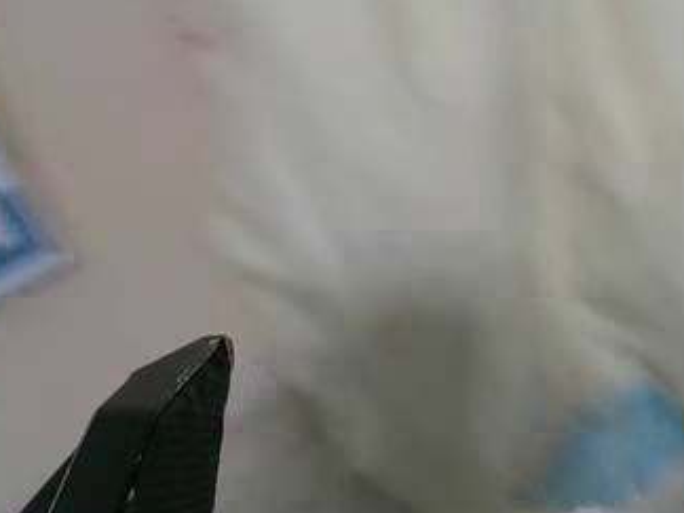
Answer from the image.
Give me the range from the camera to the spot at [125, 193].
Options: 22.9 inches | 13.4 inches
13.4 inches
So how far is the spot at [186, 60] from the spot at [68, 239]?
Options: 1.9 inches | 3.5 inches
3.5 inches
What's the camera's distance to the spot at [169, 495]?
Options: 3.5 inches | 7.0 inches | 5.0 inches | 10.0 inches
3.5 inches
